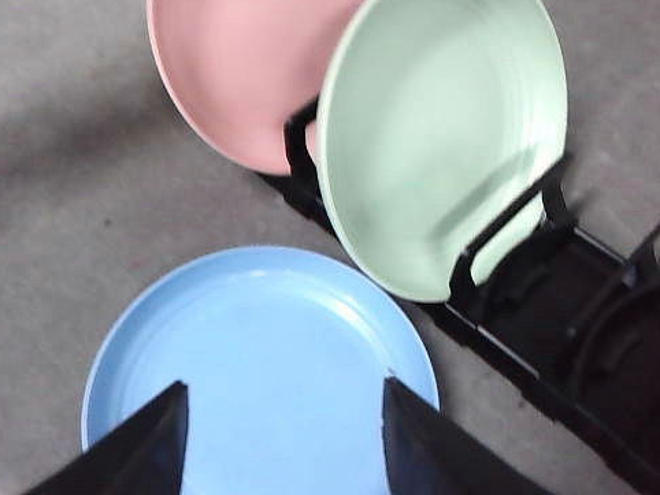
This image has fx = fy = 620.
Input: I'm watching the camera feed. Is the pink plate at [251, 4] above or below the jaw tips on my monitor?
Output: above
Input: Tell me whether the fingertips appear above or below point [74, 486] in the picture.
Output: above
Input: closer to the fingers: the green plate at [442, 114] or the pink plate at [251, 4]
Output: the green plate
